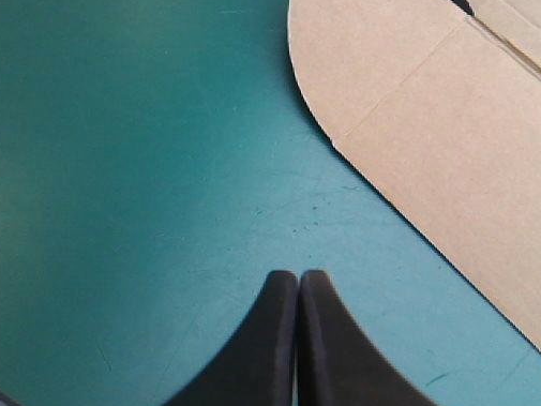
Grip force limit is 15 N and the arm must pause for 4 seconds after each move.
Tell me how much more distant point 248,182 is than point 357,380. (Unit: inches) 7.4 inches
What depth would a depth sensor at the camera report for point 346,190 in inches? 10.4 inches
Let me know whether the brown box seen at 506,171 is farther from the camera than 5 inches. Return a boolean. true
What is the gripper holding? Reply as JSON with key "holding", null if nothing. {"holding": null}
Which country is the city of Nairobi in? Nairobi is in Kenya.
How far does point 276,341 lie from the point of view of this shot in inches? 3.5 inches
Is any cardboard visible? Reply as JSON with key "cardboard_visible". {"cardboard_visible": true}
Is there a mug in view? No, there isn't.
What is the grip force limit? The grip force limit is 15 N.
